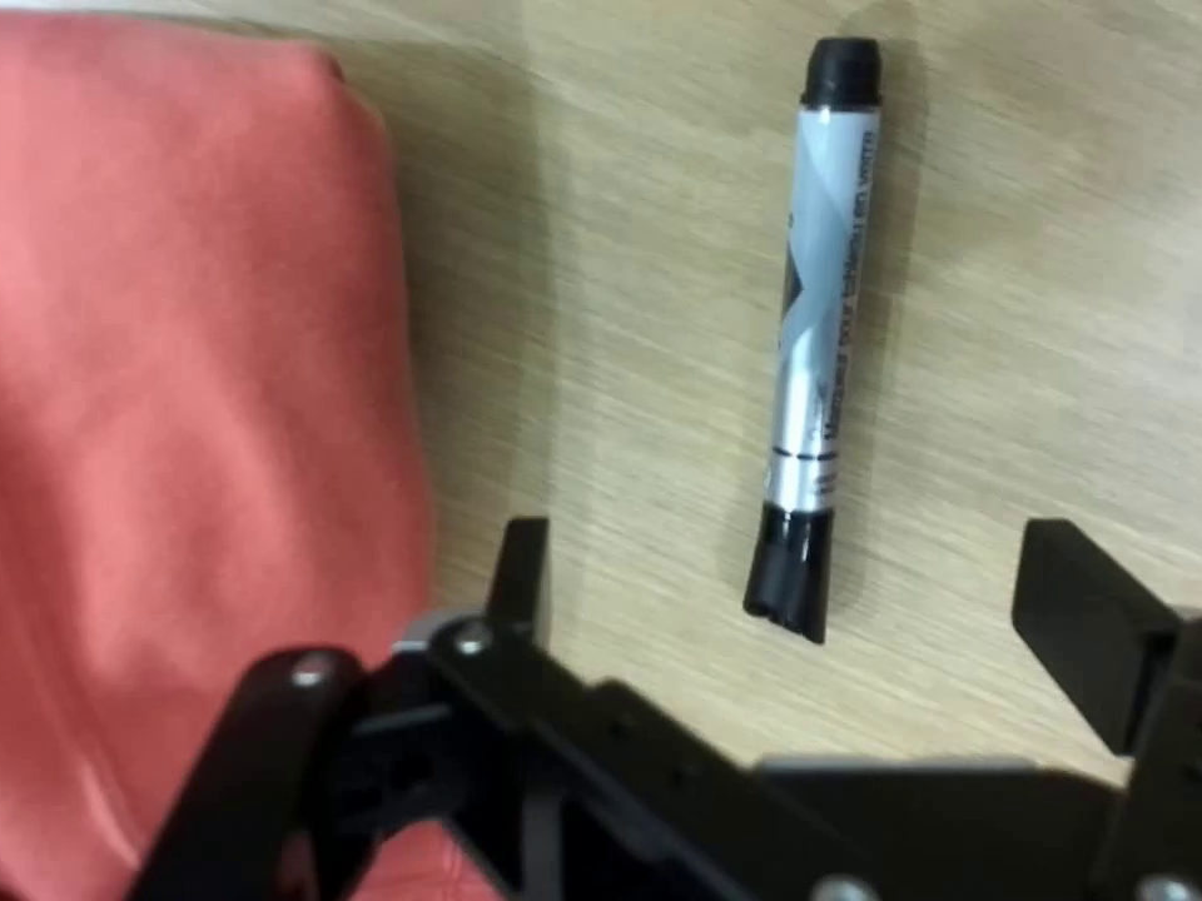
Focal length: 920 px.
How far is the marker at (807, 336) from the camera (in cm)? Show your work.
True size ≈ 1.4 cm
Edges: (782, 334), (848, 341)
Apparent size = √((848 - 782)² + (341 - 334)²) = 66 px
Distance = focal length · true size / apparent size = 920 · 1.4 / 66 = 19.5 cm
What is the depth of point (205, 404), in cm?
17.9
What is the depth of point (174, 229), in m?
0.170
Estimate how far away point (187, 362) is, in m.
0.177
